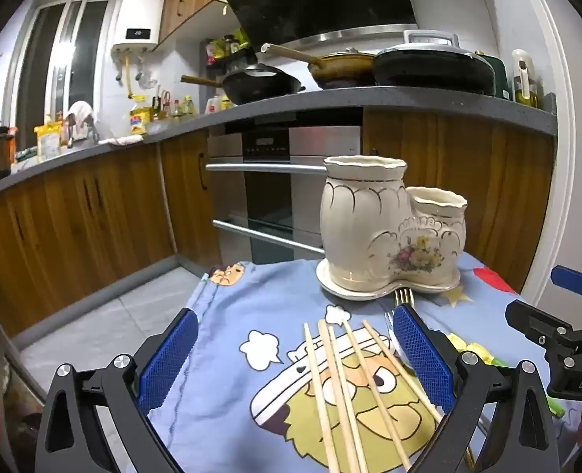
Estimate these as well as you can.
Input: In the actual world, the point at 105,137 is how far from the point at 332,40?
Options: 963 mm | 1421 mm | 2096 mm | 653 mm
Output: 1421 mm
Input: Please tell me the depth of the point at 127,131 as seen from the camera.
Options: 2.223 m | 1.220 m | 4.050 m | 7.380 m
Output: 1.220 m
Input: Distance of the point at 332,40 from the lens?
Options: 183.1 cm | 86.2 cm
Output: 86.2 cm
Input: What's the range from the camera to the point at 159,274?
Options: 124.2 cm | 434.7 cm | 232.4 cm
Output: 124.2 cm
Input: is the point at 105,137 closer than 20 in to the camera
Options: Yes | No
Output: No
